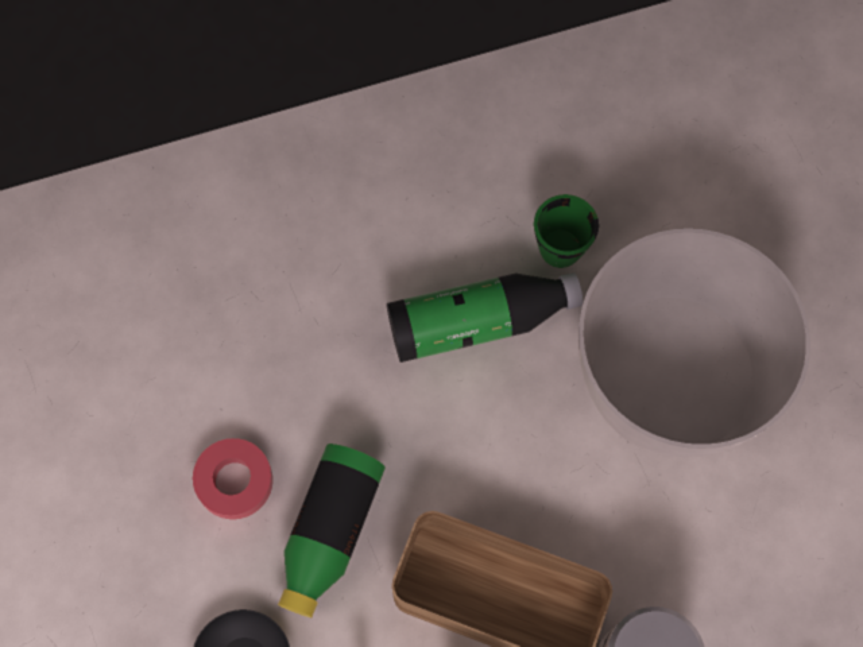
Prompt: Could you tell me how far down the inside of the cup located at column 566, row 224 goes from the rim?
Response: Approximately 53 mm.

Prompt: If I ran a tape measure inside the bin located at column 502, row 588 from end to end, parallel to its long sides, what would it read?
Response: Approximately 164 mm.

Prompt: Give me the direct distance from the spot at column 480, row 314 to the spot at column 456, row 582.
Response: Approximately 226 mm.

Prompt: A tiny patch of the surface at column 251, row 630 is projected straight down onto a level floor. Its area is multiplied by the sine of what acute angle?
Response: Approximately 64°.

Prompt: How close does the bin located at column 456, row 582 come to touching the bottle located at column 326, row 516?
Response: Approximately 41 mm.

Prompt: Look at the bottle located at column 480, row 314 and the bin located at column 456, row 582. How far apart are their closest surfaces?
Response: Approximately 138 mm.

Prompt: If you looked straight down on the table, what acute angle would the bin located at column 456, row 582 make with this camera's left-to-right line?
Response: Approximately 21°.

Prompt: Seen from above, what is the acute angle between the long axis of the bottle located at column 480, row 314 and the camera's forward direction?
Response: Approximately 76°.

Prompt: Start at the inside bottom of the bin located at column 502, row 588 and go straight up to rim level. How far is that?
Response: Approximately 57 mm.

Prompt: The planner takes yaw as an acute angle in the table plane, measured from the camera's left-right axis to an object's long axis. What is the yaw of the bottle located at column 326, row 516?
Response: Approximately 70°.

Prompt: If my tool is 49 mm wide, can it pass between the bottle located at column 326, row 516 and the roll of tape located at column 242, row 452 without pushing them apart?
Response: No.

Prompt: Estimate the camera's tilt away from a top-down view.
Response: Approximately 18°.

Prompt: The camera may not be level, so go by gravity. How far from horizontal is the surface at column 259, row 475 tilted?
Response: Approximately 0°.

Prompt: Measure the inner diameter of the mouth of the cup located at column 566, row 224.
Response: Approximately 50 mm.

